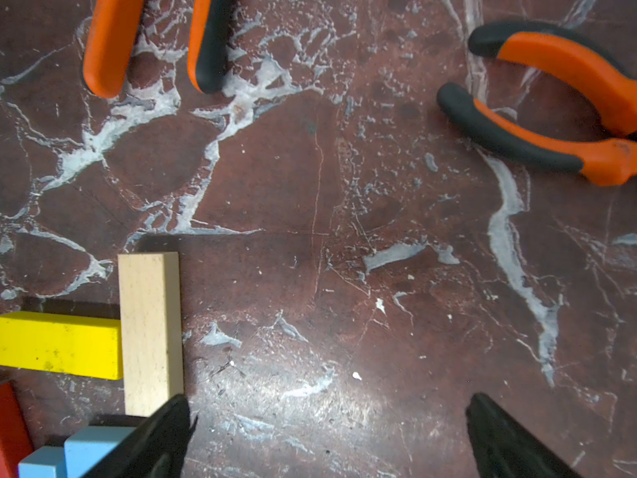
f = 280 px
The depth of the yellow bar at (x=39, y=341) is 17.5 centimetres.
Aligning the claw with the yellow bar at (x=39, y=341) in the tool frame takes 18.0 centimetres left and 4.0 centimetres down.
